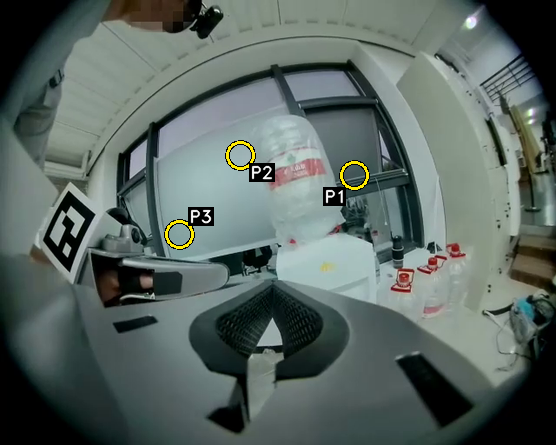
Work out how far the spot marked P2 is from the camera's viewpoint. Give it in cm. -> Around 107.3 cm.
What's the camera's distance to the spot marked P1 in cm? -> Roughly 104.5 cm from the viewpoint.
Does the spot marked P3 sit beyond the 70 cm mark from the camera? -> yes
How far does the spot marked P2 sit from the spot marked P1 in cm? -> My estimate is 103.8 cm.
